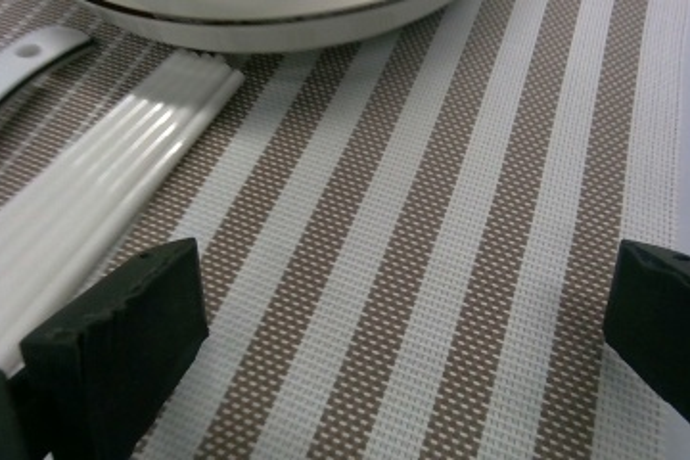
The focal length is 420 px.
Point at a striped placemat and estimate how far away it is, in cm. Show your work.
Position in the image: (424, 173)
Endpoints: (133, 229), (673, 229)
Size in pixels = 673 − 133 = 540 px
True size ≈ 14.7 cm
Depth = focal length × true size ÷ size in pixels = 420 × 14.7 ÷ 540 = 11.4 cm
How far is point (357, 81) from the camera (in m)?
0.136
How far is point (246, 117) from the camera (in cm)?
13.1
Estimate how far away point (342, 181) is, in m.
0.120
